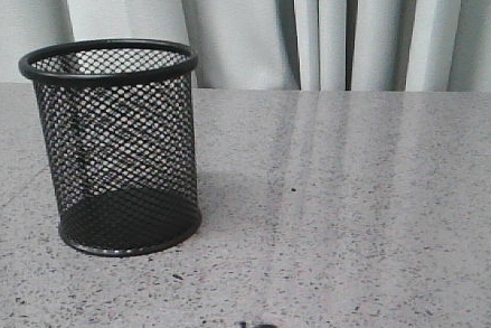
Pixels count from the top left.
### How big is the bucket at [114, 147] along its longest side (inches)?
Approximately 5.0 inches.

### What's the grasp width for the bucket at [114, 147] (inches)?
Maybe 3.0 inches.

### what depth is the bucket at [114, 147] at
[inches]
Estimated at 10.4 inches.

